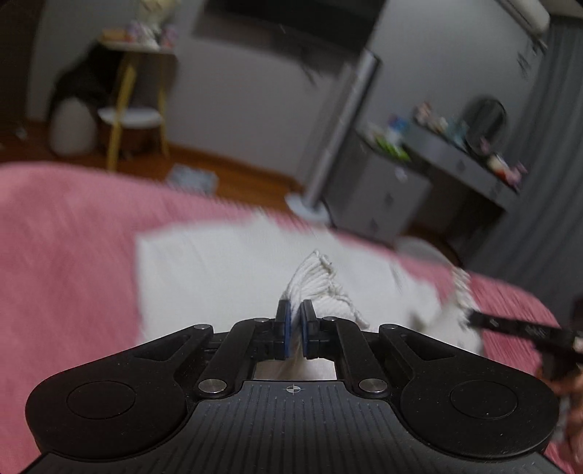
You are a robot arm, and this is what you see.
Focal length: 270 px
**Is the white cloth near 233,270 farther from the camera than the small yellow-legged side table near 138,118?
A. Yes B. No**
B

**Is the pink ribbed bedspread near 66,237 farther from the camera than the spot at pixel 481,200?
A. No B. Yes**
A

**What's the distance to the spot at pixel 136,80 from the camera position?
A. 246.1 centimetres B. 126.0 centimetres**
B

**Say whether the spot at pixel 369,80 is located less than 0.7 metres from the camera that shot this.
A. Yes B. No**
B

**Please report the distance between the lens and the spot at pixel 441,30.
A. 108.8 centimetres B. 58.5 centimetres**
A

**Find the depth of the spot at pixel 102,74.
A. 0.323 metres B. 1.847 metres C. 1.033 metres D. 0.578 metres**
C

